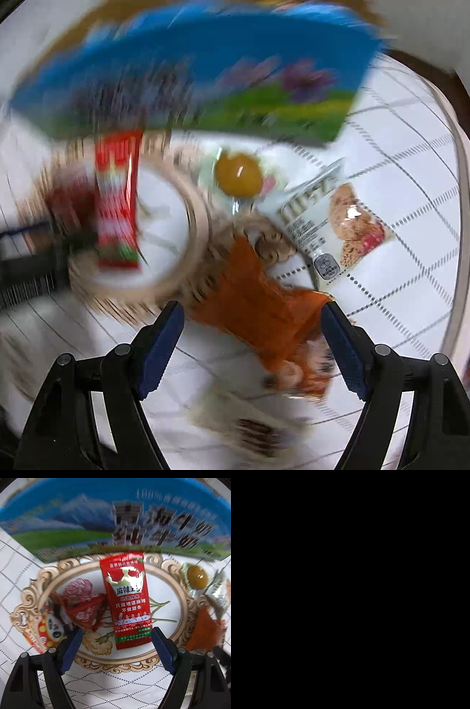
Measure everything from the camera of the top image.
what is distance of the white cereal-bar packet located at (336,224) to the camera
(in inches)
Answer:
6.5in
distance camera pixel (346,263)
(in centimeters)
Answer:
16.2cm
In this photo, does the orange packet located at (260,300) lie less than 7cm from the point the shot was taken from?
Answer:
no
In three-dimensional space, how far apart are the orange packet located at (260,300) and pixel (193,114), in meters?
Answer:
0.160m
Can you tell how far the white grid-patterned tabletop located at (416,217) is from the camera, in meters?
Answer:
0.150m
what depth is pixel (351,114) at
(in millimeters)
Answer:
163mm
